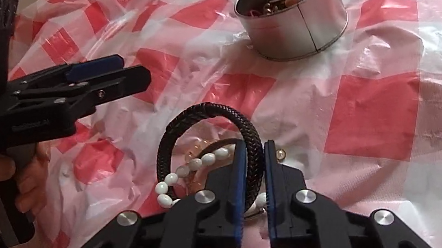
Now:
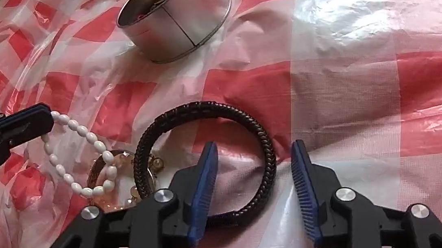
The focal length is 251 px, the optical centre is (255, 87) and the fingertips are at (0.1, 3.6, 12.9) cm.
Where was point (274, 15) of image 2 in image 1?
[401, 34]
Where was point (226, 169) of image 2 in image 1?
[355, 167]
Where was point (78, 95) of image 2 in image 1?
[176, 77]
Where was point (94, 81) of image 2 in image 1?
[198, 66]
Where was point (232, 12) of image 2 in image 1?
[352, 25]
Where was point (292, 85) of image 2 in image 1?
[420, 92]
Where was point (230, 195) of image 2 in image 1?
[357, 191]
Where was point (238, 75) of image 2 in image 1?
[370, 82]
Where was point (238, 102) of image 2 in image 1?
[368, 107]
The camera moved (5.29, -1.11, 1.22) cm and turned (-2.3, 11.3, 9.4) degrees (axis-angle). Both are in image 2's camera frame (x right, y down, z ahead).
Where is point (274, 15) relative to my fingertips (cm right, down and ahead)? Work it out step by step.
In image 1: (401, 34)
Lens distortion: too large to triangulate
Depth by eye ≈ 15.9 cm
Right of the camera ≈ 1.3 cm
Down from the camera ≈ -4.8 cm
Offset = (right, down, depth) − fingertips = (1.3, -4.8, 15.9) − (0.1, 3.6, 12.9) = (1.2, -8.4, 3.0) cm
Between the fingers? no
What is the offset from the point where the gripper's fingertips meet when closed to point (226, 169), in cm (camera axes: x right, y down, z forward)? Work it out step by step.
In image 1: (355, 167)
Lens distortion: too large to triangulate
Depth by eye ≈ 12.3 cm
Right of the camera ≈ -1.5 cm
Down from the camera ≈ 4.2 cm
Offset = (right, down, depth) − fingertips = (-1.5, 4.2, 12.3) − (0.1, 3.6, 12.9) = (-1.6, 0.6, -0.6) cm
Between the fingers? yes
